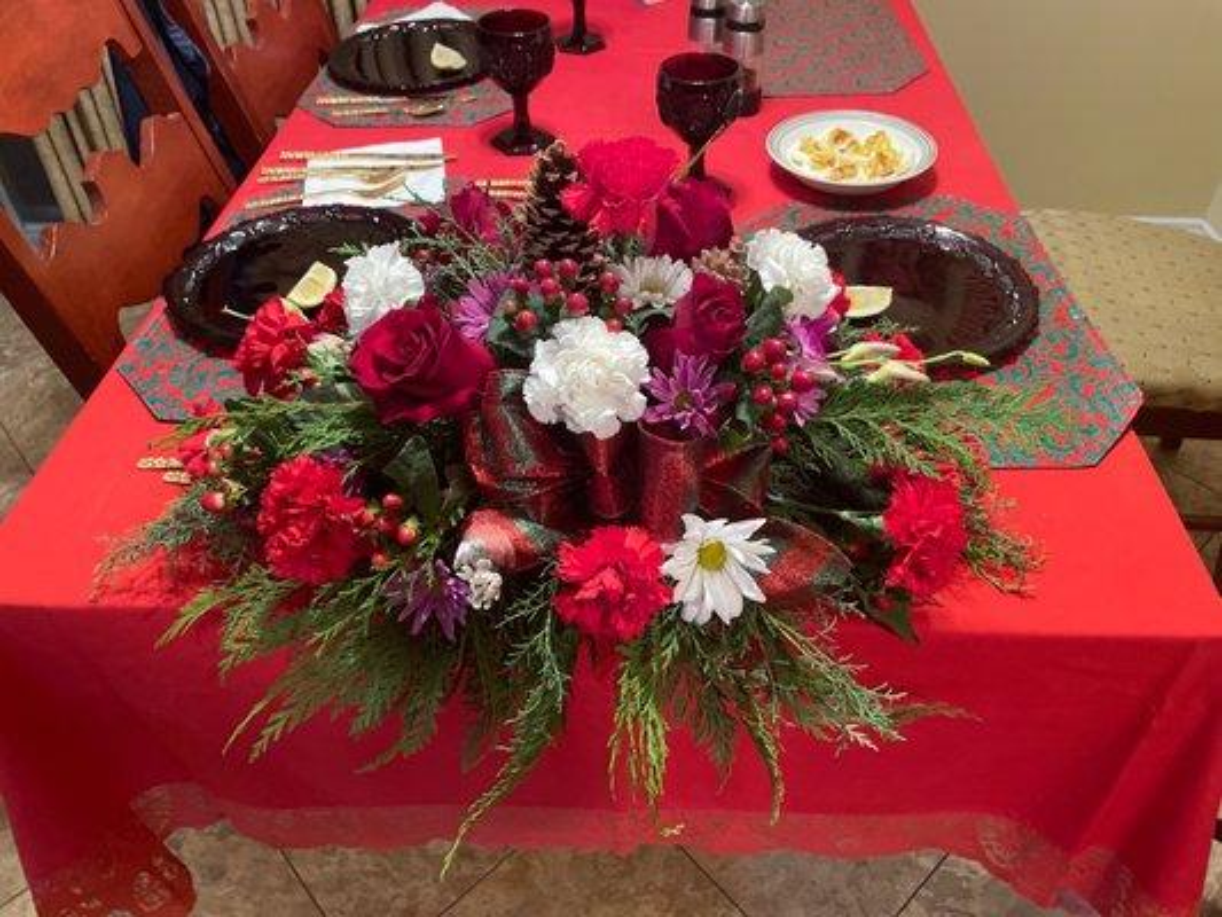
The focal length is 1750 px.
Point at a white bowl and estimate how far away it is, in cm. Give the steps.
Pixel: (860, 127)
Endpoints: (766, 143), (936, 152)
Apparent span = √((936 - 766)² + (152 - 143)²) = 170 px
Actual span ≈ 20.9 cm
Depth = focal length × actual span / apparent span = 1750 × 20.9 / 170 = 215.1 cm
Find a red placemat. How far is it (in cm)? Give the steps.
Pixel: (1048, 351)
Endpoints: (787, 205), (1122, 434)
Apparent span = √((1122 - 787)² + (434 - 205)²) = 406 px
Actual span ≈ 41.7 cm
Depth = focal length × actual span / apparent span = 1750 × 41.7 / 406 = 179.7 cm
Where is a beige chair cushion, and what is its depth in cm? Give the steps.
Pixel: (1147, 299)
Endpoints: (1071, 212), (1220, 409)
Apparent span = √((1220 - 1071)² + (409 - 212)²) = 247 px
Actual span ≈ 34.8 cm
Depth = focal length × actual span / apparent span = 1750 × 34.8 / 247 = 246.6 cm
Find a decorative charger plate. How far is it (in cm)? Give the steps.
Pixel: (267, 264)
Endpoints: (170, 310), (400, 214)
Apparent span = √((400 - 170)² + (310 - 214)²) = 249 px
Actual span ≈ 28.1 cm
Depth = focal length × actual span / apparent span = 1750 × 28.1 / 249 = 197.5 cm
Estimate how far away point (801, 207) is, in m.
2.08
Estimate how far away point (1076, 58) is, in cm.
329.8
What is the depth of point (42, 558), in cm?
163.7
